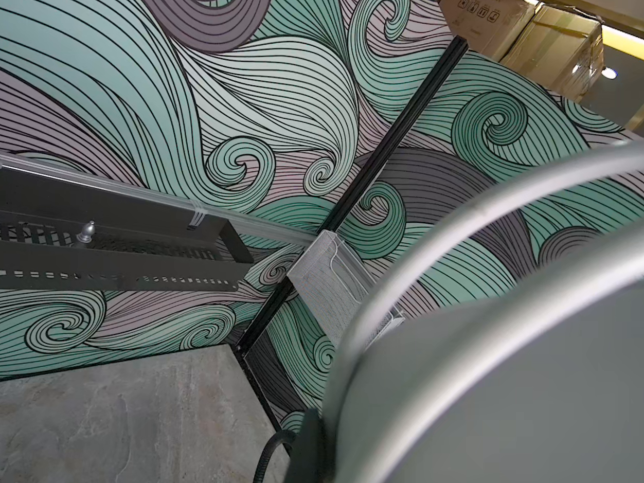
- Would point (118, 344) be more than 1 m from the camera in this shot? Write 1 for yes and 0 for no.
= 0
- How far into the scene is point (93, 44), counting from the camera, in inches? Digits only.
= 16.0
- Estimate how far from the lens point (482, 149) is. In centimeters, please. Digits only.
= 73.9
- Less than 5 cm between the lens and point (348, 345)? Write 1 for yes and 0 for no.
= 0
